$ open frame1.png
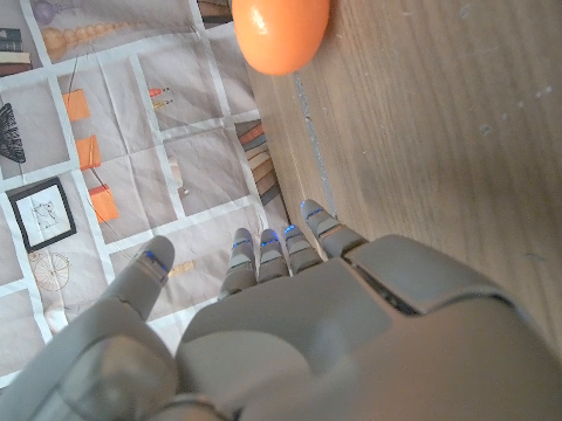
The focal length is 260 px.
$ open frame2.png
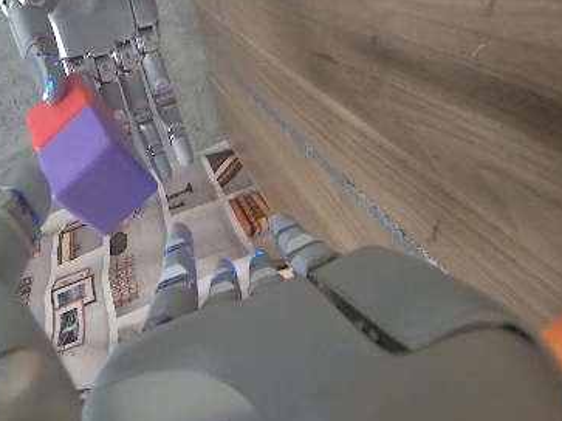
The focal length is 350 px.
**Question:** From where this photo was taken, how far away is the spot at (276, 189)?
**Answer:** 0.678 m.

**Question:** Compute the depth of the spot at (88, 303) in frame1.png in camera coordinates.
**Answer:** Roughly 0.459 m.

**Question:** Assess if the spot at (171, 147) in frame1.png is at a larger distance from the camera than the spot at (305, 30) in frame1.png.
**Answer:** yes

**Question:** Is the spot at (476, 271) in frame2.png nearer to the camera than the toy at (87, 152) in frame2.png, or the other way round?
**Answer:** I'd say the toy at (87, 152) in frame2.png.

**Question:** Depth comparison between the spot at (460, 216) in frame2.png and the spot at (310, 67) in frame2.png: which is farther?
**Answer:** The spot at (310, 67) in frame2.png is more distant.

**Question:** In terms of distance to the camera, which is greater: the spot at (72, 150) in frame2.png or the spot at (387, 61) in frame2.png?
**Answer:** Looks like the spot at (387, 61) in frame2.png.

